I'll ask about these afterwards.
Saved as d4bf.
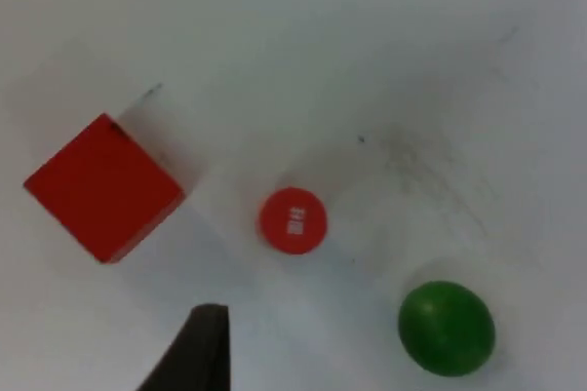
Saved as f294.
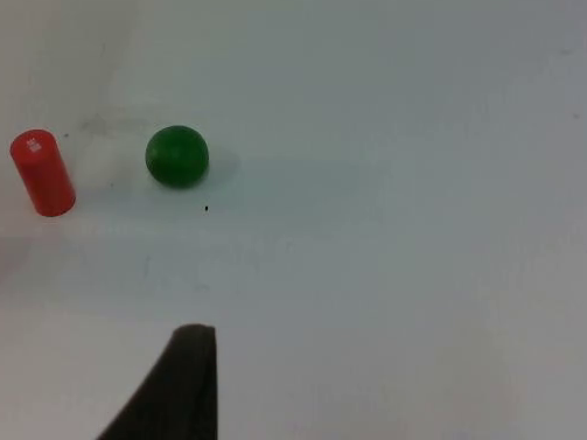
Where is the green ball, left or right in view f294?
left
